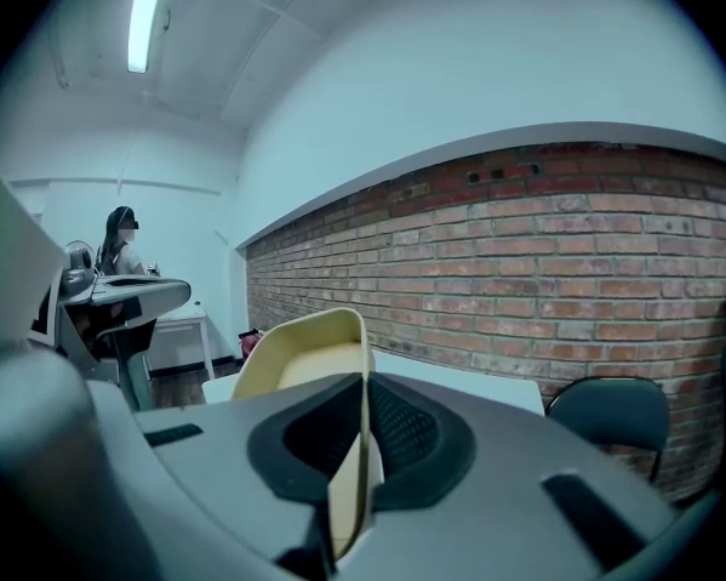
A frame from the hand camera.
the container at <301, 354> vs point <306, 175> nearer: the container at <301, 354>
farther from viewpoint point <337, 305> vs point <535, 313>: point <337, 305>
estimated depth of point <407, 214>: 62.7 cm
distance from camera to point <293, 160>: 87.9 cm
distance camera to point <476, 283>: 49.4 cm
